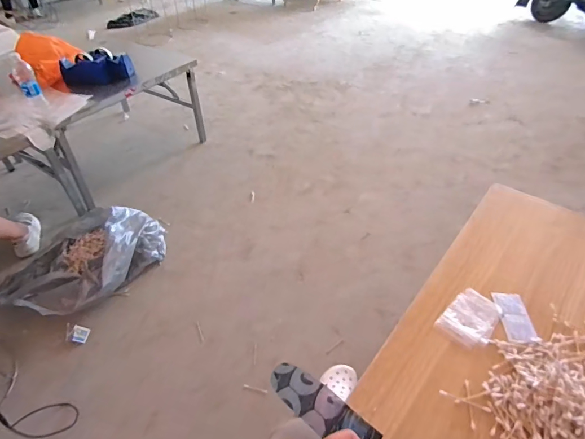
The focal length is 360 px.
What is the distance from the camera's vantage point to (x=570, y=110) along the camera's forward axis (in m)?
2.189

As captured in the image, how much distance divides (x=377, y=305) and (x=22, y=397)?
3.714ft

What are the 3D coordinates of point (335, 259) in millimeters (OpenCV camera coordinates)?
(164, 154, 1424)

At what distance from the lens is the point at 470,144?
1.985 metres

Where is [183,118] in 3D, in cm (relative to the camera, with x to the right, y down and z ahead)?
(-64.8, -59.7, 208.6)

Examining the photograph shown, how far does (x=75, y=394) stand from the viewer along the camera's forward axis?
1.033 meters

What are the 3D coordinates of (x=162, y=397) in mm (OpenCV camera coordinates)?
(-372, 508, 1021)

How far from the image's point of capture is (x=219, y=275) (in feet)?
4.431

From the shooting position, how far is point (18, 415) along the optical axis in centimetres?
98.6

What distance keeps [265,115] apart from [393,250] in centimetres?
130.8

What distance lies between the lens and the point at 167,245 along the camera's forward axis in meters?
1.438

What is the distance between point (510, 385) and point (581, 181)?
1.628 meters

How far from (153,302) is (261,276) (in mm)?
399

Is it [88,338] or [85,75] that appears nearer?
[88,338]

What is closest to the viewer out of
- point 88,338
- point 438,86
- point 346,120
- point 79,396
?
point 79,396

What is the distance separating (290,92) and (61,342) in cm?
199.7

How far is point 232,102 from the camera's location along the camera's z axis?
2.371 metres

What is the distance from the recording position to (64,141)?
4.613 ft

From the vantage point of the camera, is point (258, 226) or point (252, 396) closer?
point (252, 396)

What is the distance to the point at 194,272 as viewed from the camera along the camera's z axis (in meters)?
1.345

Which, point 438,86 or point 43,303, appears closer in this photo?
point 43,303

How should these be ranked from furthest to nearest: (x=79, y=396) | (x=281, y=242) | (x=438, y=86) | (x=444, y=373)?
(x=438, y=86)
(x=281, y=242)
(x=79, y=396)
(x=444, y=373)

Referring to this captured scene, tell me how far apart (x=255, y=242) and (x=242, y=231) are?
8.9cm
